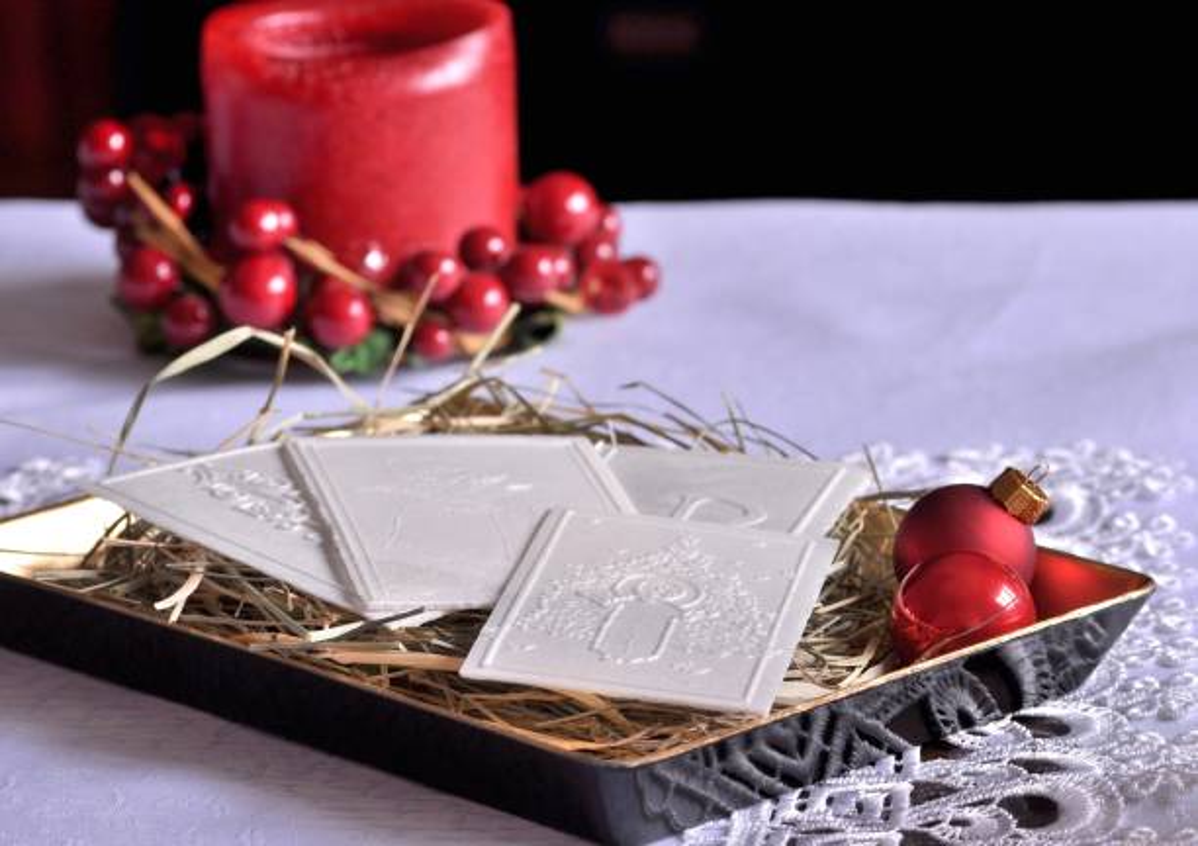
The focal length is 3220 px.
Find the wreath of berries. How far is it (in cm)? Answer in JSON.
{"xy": [327, 282], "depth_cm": 91.3}
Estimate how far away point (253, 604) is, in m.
0.706
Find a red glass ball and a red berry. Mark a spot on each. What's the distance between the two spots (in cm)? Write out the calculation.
Red glass ball: pixel (958, 606), depth ≈ 68.3 cm
Red berry: pixel (259, 290), depth ≈ 90.8 cm
Gap in the image plane ≈ 18.8 cm
Depth gap = 90.8 - 68.3 = 22.5 cm
Straight-line distance = √(gap in the image plane² + depth gap²) = √(18.8² + 22.5²) = 29.3 cm
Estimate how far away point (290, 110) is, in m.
0.923
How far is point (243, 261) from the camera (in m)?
0.916
